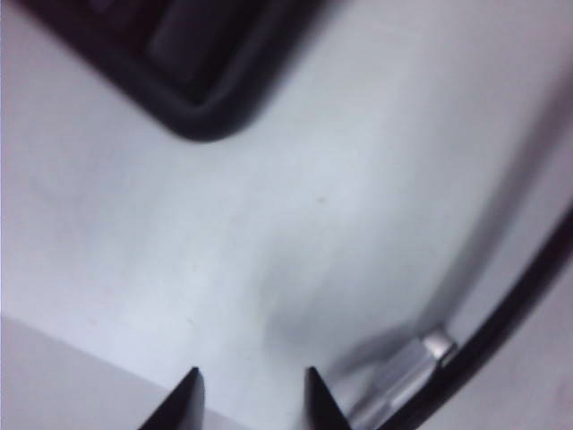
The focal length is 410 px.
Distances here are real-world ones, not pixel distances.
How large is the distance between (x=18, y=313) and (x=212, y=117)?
0.346 feet

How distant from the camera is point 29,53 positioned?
0.408 feet

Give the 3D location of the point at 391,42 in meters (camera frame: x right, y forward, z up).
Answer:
(0.026, 0.107, 0.045)

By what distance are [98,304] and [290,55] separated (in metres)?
0.101

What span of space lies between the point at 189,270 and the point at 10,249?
0.065 meters

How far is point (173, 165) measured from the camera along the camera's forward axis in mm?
124

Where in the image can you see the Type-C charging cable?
(407, 373)

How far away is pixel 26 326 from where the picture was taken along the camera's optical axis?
145mm

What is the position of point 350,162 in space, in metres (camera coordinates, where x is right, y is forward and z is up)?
(0.017, 0.114, 0.014)

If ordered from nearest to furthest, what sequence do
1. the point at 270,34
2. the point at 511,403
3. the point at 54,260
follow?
the point at 270,34, the point at 511,403, the point at 54,260

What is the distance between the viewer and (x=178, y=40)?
0.097 metres

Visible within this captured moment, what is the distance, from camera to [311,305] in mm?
124

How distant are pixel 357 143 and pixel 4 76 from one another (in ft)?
0.366

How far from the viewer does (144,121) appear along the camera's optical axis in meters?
0.123

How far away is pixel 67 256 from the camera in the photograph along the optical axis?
0.448ft

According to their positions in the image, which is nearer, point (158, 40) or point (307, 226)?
point (158, 40)

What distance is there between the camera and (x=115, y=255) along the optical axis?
13.3 cm

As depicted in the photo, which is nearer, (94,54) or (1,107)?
(94,54)
